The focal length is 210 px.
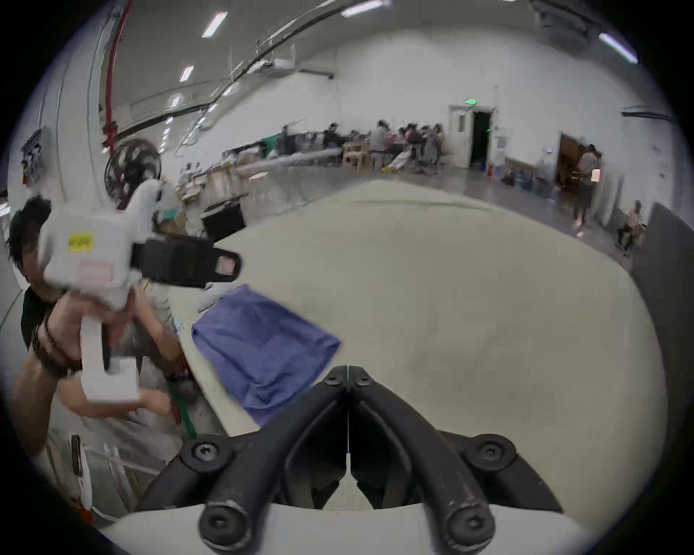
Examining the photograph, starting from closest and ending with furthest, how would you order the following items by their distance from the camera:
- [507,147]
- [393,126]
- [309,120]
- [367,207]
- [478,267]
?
[478,267] < [367,207] < [507,147] < [393,126] < [309,120]

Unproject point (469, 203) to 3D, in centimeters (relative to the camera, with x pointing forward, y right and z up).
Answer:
(95.3, 67.4, 40.8)

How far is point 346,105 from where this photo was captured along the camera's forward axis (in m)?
6.202

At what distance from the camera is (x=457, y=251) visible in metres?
0.583

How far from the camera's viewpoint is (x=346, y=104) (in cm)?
617.9

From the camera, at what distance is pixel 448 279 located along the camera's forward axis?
48.4 centimetres

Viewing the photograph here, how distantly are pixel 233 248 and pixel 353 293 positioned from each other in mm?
537

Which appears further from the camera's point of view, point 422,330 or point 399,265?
point 399,265

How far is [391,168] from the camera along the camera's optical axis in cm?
436.3

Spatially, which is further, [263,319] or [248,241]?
[248,241]

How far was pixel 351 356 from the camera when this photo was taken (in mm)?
344

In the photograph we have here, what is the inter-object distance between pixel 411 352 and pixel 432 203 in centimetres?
85.2

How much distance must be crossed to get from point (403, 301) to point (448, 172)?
5.659 m

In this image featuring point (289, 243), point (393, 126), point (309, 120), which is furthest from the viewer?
point (309, 120)

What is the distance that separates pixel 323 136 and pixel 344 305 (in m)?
6.052

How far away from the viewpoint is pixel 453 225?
72.9 cm

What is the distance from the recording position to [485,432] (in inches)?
7.93

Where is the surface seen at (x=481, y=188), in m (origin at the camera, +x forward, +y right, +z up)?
(3.447, 2.824, 1.875)

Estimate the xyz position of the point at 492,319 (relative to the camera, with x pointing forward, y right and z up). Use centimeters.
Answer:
(36.8, 31.7, -9.1)

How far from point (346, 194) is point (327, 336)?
945 mm

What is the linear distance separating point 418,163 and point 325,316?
474.9 cm

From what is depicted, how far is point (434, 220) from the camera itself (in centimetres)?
77.1
